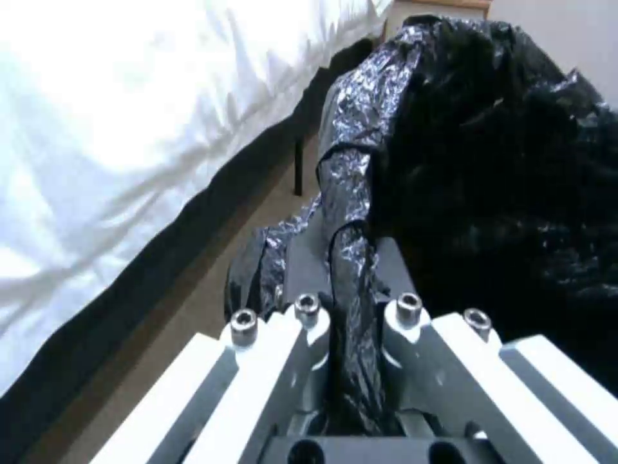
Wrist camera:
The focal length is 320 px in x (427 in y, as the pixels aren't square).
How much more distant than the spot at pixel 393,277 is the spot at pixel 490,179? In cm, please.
7.1 cm
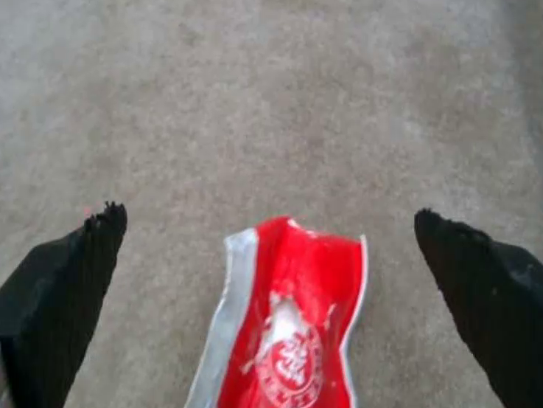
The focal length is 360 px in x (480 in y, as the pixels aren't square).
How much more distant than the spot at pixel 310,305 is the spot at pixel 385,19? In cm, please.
19.9 cm
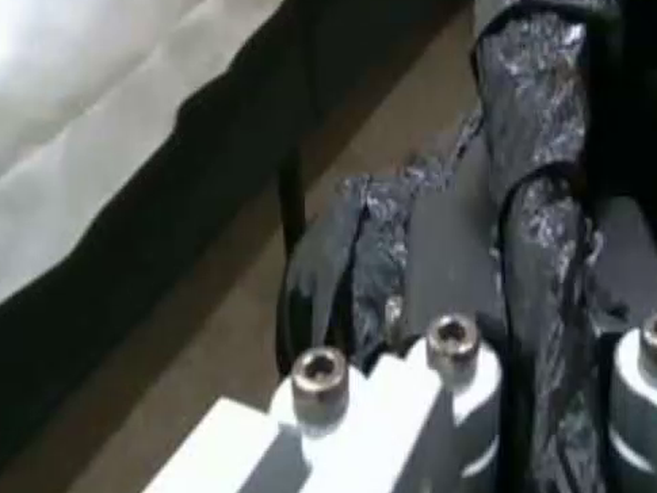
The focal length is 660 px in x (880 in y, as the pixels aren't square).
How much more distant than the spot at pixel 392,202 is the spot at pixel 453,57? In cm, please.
100.6 cm
